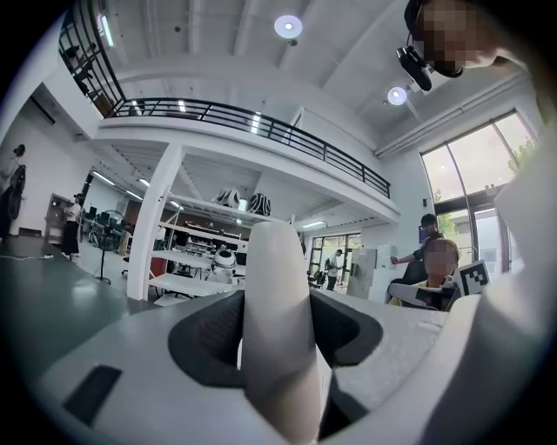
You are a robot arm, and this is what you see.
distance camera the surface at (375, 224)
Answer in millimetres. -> Maybe 3454 mm.
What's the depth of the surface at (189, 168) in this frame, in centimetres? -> It's roughly 264.8 cm from the lens.
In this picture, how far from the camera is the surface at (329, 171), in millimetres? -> 2172 mm or so.
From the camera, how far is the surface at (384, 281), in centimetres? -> 251.1 cm or so.
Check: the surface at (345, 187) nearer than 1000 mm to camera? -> nope
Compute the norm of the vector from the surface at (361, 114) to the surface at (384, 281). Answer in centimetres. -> My estimate is 504.2 cm.
